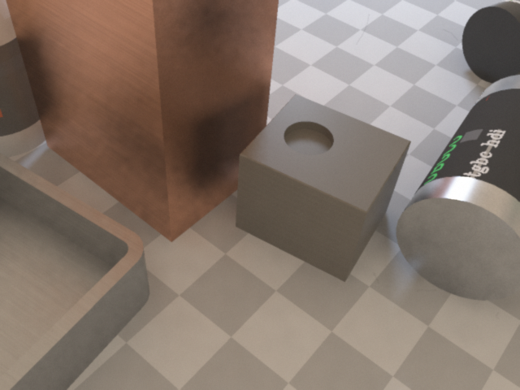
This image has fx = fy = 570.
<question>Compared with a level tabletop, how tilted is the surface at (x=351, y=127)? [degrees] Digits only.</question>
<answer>0</answer>
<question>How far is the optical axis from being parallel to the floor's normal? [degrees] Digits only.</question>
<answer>42</answer>
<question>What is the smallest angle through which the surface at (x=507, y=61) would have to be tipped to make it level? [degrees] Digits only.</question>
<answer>90</answer>
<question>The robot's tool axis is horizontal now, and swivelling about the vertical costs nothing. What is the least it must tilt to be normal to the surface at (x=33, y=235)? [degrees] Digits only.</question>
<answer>90</answer>
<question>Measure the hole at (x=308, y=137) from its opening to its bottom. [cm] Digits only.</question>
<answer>0.5</answer>
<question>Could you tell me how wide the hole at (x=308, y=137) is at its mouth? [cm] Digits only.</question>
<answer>2.3</answer>
